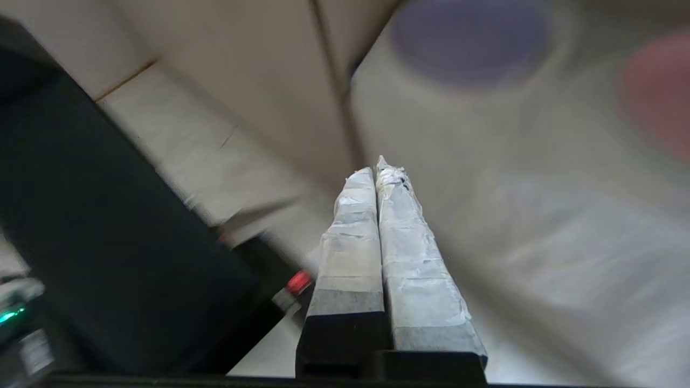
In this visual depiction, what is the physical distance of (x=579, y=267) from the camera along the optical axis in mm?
382

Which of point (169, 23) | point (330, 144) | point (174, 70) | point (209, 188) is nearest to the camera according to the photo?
point (330, 144)

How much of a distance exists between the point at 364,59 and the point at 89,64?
4.787 feet

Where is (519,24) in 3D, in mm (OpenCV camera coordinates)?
(223, -223, 451)

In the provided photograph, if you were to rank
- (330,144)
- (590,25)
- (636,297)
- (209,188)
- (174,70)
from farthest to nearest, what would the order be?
(174,70) → (209,188) → (330,144) → (590,25) → (636,297)

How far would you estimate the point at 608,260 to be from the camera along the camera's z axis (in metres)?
0.346

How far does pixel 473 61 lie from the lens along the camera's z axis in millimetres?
439

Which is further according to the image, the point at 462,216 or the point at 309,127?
the point at 309,127

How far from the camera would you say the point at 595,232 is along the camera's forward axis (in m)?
0.337

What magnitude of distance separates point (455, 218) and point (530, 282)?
13.4cm

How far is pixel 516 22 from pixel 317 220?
672 mm

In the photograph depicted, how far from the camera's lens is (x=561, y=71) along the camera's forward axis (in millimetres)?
396

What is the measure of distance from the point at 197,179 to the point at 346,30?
850 mm

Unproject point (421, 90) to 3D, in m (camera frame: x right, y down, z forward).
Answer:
(0.093, -0.133, 0.438)

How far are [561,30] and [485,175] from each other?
20.8cm

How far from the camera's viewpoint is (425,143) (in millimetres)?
468

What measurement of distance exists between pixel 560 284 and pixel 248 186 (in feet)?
2.916

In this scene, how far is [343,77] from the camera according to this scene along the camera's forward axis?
52.0 cm

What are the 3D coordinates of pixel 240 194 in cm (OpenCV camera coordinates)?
(-33.6, -0.4, 108.0)

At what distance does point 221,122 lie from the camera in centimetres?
127.3

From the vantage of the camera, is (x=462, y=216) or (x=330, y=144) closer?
(x=462, y=216)

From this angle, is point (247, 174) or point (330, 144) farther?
point (247, 174)

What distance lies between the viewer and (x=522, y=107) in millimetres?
390
